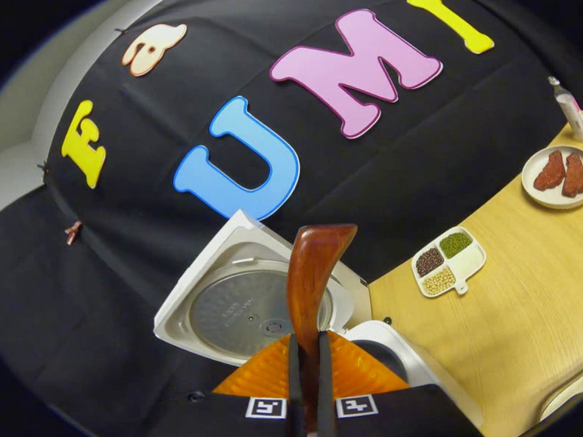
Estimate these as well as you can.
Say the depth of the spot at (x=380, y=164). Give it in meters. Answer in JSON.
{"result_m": 0.54}
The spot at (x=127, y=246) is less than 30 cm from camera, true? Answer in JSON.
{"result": false}
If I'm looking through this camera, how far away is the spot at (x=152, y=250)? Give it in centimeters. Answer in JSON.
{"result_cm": 59}
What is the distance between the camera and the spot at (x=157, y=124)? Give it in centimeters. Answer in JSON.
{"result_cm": 53}
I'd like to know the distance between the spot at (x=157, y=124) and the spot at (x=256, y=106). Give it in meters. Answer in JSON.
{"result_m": 0.28}
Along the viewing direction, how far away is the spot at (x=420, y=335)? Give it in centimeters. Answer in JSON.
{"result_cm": 34}
